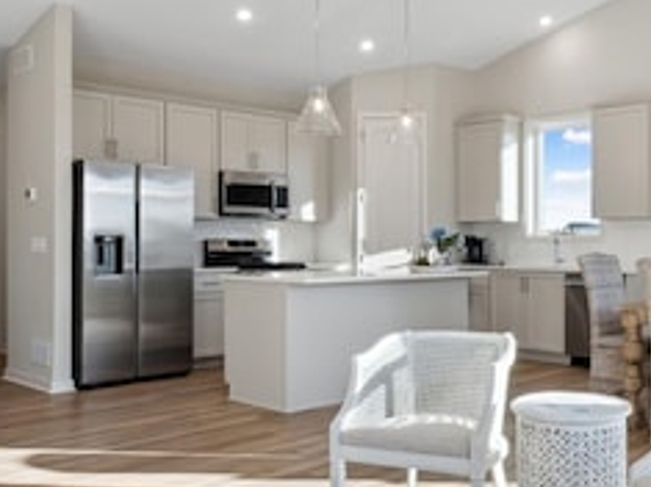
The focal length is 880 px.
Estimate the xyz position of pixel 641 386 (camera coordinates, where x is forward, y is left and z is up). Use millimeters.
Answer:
(4801, -1816, -825)

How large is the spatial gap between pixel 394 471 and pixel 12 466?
1836 millimetres

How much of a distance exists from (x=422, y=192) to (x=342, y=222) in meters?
0.97

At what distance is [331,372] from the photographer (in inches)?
227

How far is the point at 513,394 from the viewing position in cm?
595

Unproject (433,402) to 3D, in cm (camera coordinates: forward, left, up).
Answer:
(352, -45, -64)

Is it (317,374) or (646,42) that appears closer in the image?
(317,374)

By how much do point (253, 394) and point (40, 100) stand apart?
2.75 m

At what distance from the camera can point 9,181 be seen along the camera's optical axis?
7.50 metres

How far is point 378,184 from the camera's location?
837cm

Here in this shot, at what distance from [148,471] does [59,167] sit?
301 cm

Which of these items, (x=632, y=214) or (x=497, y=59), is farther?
(x=497, y=59)

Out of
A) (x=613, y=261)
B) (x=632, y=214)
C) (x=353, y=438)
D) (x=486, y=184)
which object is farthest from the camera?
(x=486, y=184)

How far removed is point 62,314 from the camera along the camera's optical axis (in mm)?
6670

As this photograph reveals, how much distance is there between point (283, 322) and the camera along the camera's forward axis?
18.3ft

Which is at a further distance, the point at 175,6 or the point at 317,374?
the point at 175,6

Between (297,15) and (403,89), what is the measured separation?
1.57 metres

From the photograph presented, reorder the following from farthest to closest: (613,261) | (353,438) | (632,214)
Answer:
1. (632,214)
2. (613,261)
3. (353,438)

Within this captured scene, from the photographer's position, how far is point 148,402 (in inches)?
241

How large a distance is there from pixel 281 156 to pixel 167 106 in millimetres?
1196

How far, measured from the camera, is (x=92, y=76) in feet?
25.7

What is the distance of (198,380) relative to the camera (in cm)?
702

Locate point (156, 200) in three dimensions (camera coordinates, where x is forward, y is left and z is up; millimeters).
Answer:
(7128, 1241, 329)
